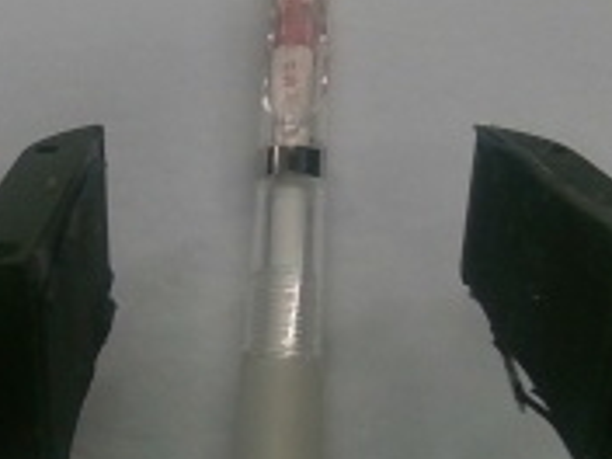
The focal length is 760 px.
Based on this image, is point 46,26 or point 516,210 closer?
point 516,210

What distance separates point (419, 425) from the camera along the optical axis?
4.62 inches

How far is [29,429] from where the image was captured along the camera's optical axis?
0.230 feet

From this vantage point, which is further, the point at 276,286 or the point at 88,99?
the point at 88,99

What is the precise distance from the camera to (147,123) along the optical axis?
13.4 centimetres

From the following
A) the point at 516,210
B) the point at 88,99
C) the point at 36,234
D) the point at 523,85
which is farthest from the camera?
the point at 523,85

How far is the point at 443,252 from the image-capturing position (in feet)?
0.436

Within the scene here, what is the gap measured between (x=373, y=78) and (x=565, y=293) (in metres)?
0.077

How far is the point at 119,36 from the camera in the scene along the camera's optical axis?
142 millimetres

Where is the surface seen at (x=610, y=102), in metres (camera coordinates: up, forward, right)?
(0.026, 0.158, 0.060)

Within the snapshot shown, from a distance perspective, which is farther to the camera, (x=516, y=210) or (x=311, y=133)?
(x=311, y=133)

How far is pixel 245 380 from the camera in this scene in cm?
10.9

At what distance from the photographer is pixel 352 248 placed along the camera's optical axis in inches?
5.12

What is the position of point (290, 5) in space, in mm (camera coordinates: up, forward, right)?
(42, 139, -3)

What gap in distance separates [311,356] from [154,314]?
1.01 inches

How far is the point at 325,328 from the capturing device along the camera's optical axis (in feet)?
0.400

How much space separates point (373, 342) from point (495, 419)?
21mm

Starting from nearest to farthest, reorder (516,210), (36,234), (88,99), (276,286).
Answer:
(36,234)
(516,210)
(276,286)
(88,99)

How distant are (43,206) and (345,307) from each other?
6.1cm

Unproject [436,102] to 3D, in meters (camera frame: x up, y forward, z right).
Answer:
(0.025, 0.149, 0.025)

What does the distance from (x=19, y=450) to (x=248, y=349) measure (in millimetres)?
44

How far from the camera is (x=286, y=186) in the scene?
122 millimetres

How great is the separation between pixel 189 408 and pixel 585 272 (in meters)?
0.059
